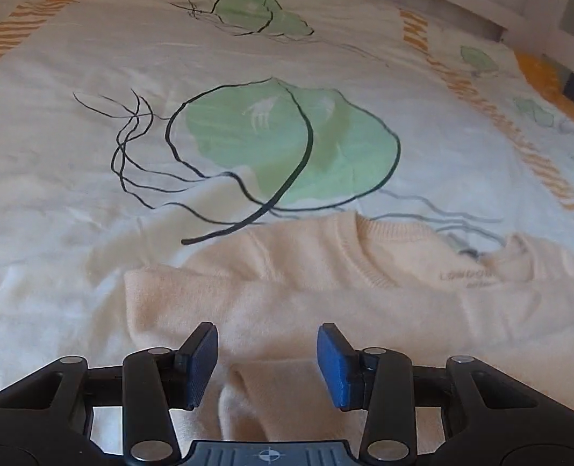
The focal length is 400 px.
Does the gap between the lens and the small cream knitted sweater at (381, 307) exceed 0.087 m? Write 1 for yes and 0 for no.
1
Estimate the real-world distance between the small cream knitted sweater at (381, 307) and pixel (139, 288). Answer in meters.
0.128
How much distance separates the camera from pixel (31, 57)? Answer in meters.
0.392
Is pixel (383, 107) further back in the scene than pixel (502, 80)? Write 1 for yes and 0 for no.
0
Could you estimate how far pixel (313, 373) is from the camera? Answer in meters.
0.157
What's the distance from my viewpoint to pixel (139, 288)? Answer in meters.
0.187
